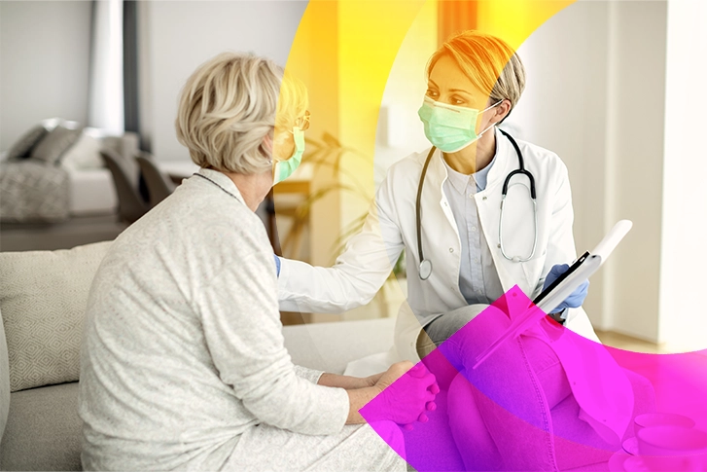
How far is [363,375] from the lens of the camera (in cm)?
149

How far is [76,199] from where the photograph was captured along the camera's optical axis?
16.8ft

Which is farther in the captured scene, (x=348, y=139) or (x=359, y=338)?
(x=359, y=338)

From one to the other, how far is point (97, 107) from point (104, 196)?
2.47 m

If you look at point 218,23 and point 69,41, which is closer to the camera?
point 218,23

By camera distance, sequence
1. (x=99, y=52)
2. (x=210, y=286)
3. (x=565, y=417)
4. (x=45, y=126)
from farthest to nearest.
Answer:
(x=99, y=52) > (x=45, y=126) > (x=565, y=417) > (x=210, y=286)

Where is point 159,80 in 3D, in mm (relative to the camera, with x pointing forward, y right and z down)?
(5949, -1709, -1367)

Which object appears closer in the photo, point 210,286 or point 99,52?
point 210,286

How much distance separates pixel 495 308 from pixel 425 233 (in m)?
0.19

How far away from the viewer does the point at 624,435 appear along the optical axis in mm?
1102

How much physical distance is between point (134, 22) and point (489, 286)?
600 cm

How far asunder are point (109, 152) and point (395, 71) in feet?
11.7

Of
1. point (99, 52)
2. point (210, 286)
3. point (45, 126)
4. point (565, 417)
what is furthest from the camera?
point (99, 52)

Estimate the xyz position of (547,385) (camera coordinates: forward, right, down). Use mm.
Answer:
(1148, 328, 254)

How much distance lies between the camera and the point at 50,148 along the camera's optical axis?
209 inches

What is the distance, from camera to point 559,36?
103 centimetres

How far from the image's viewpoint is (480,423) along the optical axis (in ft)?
3.89

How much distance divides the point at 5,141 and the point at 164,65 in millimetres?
2453

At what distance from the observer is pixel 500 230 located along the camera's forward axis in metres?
1.11

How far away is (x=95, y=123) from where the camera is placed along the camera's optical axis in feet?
24.4

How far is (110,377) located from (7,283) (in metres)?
0.70

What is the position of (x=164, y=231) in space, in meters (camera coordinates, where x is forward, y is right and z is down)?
(0.96, -0.27, -0.01)

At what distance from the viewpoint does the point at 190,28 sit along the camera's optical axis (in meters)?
6.05
